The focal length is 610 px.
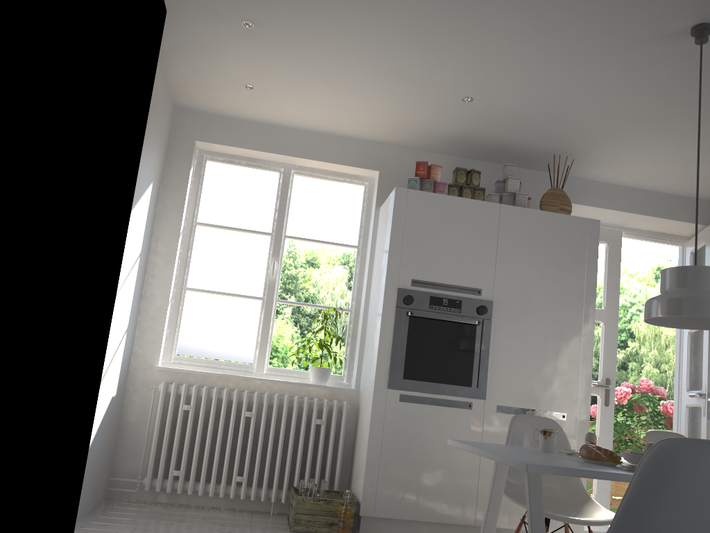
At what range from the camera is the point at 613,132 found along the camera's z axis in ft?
12.5

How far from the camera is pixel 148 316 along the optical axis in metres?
3.98

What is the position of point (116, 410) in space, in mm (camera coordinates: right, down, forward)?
(-1440, 722, 3704)

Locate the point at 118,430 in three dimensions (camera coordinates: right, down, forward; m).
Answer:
(-1.48, 0.87, 3.84)

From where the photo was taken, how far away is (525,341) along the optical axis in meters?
3.82

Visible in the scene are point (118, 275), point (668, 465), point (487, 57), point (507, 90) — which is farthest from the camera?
point (507, 90)

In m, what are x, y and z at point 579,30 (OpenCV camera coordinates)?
(1.04, -1.20, 2.84)

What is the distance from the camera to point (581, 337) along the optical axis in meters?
3.88

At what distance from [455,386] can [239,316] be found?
156cm

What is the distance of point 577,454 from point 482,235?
1.66 m

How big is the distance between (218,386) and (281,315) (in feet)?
29.3

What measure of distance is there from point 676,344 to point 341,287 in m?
8.99

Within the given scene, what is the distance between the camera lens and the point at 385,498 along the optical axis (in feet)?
11.7

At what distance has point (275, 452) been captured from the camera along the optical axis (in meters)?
3.99

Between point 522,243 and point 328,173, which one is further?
point 328,173

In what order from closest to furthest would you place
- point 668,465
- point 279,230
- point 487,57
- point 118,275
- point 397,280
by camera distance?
point 668,465 → point 118,275 → point 487,57 → point 397,280 → point 279,230

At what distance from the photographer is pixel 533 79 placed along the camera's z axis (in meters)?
3.31

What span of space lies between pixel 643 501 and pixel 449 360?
6.40 feet

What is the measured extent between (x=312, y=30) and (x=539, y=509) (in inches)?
95.7

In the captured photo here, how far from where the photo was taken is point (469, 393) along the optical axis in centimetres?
370

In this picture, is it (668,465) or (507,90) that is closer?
(668,465)

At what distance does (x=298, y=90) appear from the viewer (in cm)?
374

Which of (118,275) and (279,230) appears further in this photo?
(279,230)
